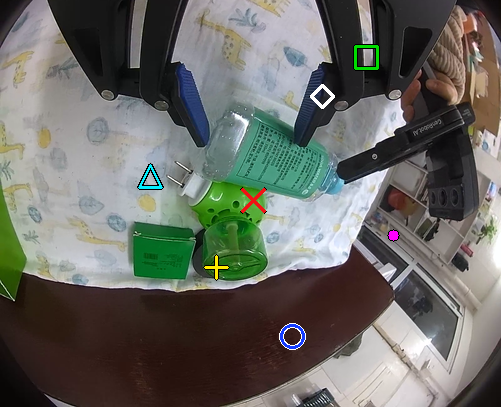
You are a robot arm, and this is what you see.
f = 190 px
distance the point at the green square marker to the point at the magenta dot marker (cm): 223.9
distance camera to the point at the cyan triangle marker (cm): 14.3
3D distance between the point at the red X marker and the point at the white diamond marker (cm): 9.6
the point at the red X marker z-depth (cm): 14.9
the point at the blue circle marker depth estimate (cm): 17.7
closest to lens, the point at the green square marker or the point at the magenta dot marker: point at the green square marker
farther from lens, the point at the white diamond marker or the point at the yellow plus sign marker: point at the yellow plus sign marker
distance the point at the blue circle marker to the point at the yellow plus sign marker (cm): 14.9
